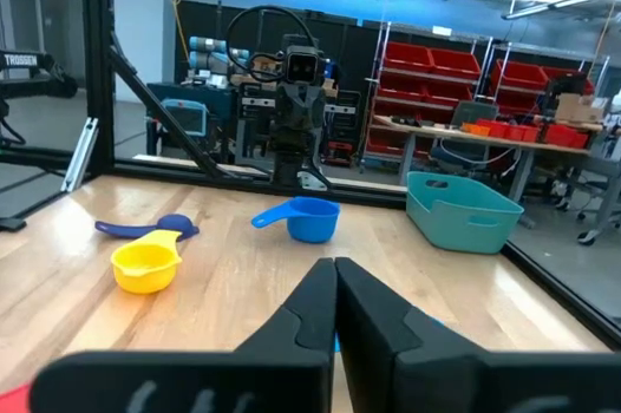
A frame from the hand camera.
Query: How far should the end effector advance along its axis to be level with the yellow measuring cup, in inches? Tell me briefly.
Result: The yellow measuring cup: 11.1 inches.
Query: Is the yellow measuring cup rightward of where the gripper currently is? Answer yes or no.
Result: No.
